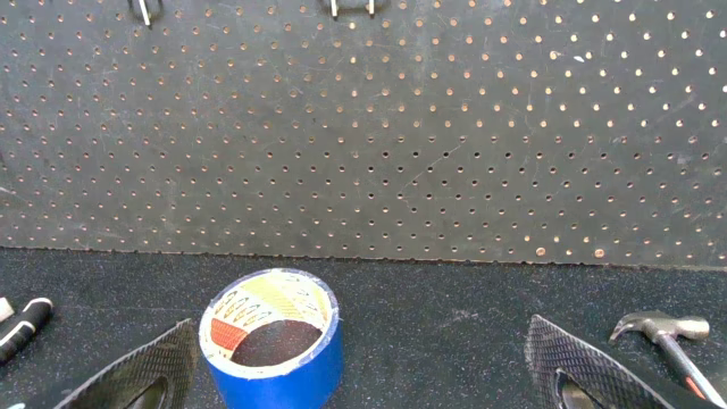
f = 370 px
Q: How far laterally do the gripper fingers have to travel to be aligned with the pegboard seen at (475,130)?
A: Right by 8.8 cm
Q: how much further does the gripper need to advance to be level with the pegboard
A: 22.5 cm
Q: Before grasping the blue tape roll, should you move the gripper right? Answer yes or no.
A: No
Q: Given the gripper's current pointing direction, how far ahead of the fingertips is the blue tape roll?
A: 6.7 cm
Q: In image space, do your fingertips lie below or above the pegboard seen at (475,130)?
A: Below
